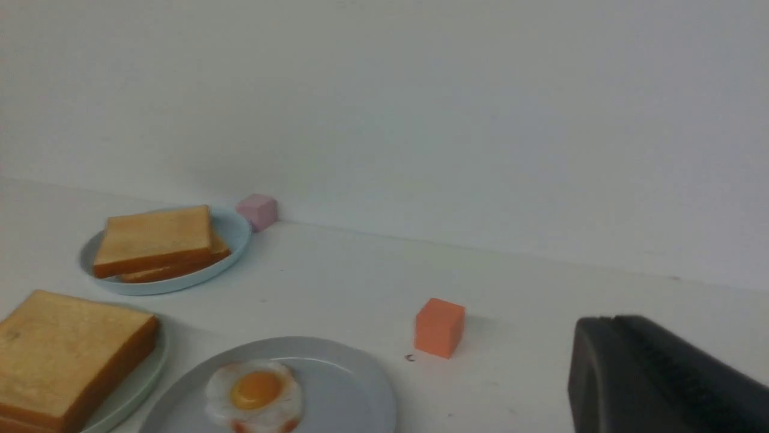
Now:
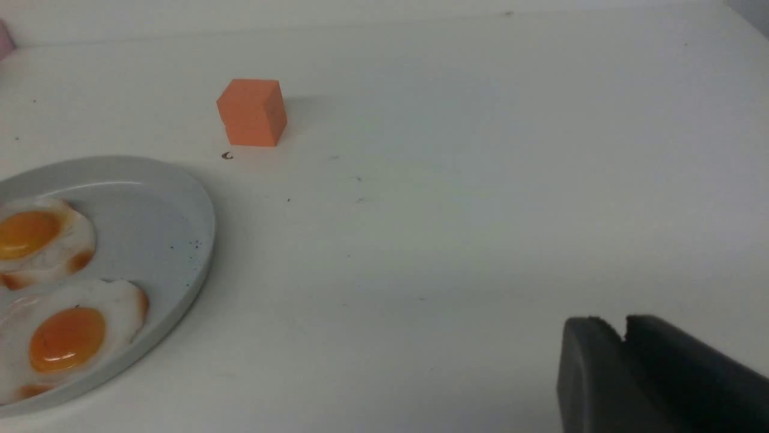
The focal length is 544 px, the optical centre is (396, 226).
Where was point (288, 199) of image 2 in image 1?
[452, 415]
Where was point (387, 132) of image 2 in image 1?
[545, 370]
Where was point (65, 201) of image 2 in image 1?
[288, 367]
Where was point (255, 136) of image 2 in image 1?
[435, 348]
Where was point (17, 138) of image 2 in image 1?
[261, 300]
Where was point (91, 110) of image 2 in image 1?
[316, 289]
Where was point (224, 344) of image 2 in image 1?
out of view
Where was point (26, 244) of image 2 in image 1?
[257, 399]
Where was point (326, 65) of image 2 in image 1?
[502, 289]
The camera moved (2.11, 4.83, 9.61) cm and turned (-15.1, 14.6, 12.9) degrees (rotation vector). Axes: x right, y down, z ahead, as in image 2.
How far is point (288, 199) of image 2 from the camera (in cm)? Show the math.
Same point in image 1: (452, 415)
Lens distortion: small
Corrected for the turn = (452, 415) rotated by (15.1, -14.6, -12.9) degrees = (337, 264)
Parallax in y = 264 − 199 = 65 px
Pixels from centre = 264 − 226 = 38 px
Depth = (focal length × move down − pixels from centre × move ahead) ÷ parallax = (544 × 4.83 − 38 × 9.61) ÷ 65 = (2627.52 − 365.18) ÷ 65 = 2262.34 ÷ 65 = 34.8 cm
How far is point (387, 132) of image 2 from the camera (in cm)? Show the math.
Same point in image 1: (545, 370)
Lens distortion: small
Corrected for the turn = (545, 370) rotated by (15.1, -14.6, -12.9) degrees = (412, 202)
Parallax in y = 202 − 132 = 70 px
Pixels from centre = 202 − 226 = -24 px
Depth = (focal length × move down − pixels from centre × move ahead) ÷ parallax = (544 × 4.83 − (-24) × 9.61) ÷ 70 = (2627.52 − (-230.64)) ÷ 70 = 2858.16 ÷ 70 = 40.8 cm
